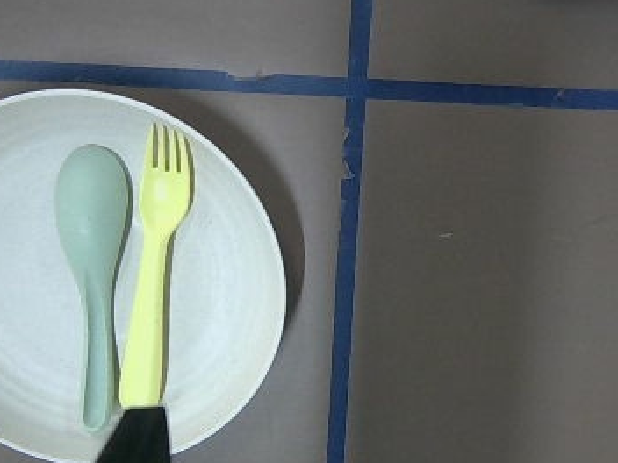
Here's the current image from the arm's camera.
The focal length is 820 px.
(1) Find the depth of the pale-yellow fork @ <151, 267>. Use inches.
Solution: 16.7
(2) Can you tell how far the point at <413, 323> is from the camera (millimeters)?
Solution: 438
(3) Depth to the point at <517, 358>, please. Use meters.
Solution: 0.439
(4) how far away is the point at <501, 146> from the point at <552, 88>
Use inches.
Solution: 1.5
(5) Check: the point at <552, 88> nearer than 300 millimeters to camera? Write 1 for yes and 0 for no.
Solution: 0
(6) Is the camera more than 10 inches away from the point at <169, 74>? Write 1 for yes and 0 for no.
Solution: 1
